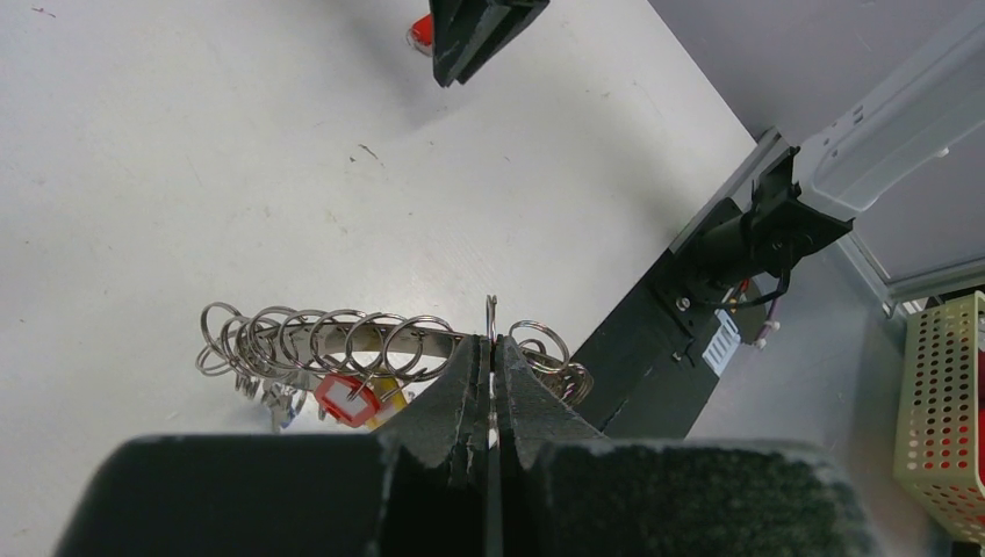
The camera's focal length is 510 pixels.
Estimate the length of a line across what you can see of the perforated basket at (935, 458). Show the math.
True span ≈ 27.9 cm
Edges: (939, 306), (939, 521)
Span in the image = 521 - 306 = 215 px
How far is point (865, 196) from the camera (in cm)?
38.8
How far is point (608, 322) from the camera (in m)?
0.460
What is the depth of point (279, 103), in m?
0.379
